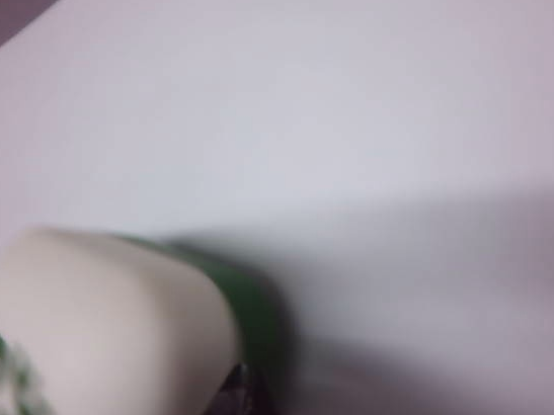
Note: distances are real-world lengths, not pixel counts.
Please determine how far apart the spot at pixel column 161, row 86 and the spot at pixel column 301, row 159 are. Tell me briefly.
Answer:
Best guess: 91 millimetres.
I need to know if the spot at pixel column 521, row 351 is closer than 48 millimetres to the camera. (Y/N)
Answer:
N
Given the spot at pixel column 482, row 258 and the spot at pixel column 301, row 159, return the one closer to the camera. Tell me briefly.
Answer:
Pretty sure it's the spot at pixel column 482, row 258.
